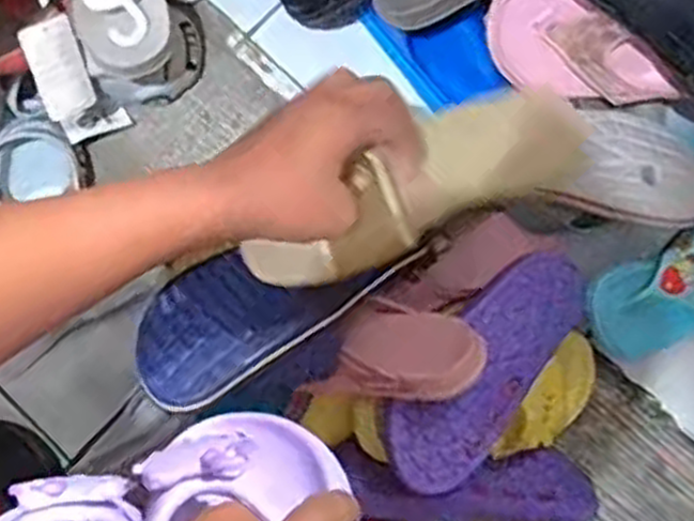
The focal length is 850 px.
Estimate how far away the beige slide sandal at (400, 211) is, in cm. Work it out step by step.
Edge pixels: (244, 264), (578, 113)
Physical size ~ 24.2 cm
Size in pixels = sqrt((578 - 244)**2 + (264 - 113)**2) = 367 px
Depth = focal length * physical size / size in pixels = 850 * 24.2 / 367 = 56.0 cm
